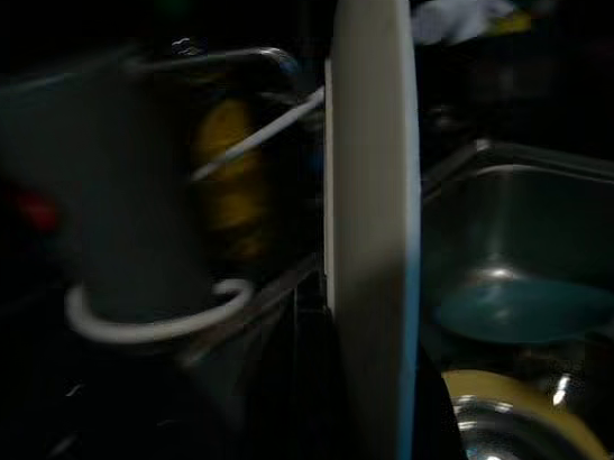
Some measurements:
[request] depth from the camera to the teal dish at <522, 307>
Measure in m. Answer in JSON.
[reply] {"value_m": 0.637}
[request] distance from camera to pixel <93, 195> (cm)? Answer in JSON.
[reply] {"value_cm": 30.9}
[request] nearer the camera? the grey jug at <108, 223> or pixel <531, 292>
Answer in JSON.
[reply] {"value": "grey jug at <108, 223>"}
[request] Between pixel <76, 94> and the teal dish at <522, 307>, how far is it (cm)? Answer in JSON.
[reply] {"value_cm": 60.3}
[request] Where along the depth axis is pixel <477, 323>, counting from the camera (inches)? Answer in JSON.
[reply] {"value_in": 24.3}
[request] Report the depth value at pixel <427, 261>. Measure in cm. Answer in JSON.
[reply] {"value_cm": 60.8}
